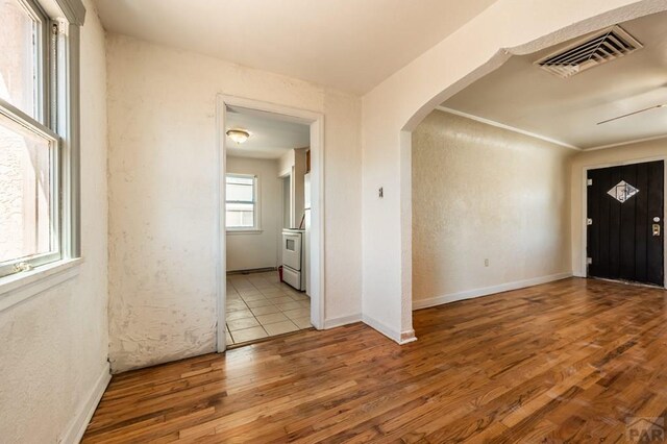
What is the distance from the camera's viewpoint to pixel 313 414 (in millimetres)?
1546

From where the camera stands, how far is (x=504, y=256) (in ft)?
13.6

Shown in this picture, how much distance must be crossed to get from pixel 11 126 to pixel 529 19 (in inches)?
99.3

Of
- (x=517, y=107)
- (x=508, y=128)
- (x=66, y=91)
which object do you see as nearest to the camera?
(x=66, y=91)

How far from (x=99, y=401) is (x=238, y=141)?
11.5ft

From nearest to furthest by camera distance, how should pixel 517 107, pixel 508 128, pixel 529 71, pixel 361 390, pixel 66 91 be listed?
pixel 66 91, pixel 361 390, pixel 529 71, pixel 517 107, pixel 508 128

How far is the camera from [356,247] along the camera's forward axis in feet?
9.58

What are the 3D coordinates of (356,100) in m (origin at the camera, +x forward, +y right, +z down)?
(2.92, 0.26, -1.34)

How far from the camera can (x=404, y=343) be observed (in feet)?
7.94

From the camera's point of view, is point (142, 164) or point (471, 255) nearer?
point (142, 164)

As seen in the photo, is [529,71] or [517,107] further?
[517,107]

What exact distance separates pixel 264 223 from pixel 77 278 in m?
4.59

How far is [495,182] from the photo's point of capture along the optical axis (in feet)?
13.2

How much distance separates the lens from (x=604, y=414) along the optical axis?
153 cm

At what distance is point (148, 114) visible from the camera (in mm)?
2023

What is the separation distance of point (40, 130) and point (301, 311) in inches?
107

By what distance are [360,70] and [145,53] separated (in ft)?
5.68

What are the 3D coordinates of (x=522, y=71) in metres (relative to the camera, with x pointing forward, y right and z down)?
(2.43, 1.73, -1.38)

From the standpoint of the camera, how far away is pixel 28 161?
114 cm

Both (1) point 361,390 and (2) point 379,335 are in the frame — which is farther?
(2) point 379,335

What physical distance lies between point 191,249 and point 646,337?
4.24m

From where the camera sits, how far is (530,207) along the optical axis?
452 cm

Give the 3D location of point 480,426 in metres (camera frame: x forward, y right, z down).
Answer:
(1.44, 0.80, 1.12)
